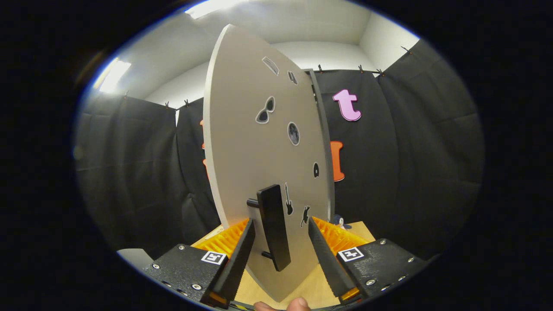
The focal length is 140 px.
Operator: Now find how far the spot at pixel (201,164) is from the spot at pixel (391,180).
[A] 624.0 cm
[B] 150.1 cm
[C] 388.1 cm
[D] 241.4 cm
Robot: B
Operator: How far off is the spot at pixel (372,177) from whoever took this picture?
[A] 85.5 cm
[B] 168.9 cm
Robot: A
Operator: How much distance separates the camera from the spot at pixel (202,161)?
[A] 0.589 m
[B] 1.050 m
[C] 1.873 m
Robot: B
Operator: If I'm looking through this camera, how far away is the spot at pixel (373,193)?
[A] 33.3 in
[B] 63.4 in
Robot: A
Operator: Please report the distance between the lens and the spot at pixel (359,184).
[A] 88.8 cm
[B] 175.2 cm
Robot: A
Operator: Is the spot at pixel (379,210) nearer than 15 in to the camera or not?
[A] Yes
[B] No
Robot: B
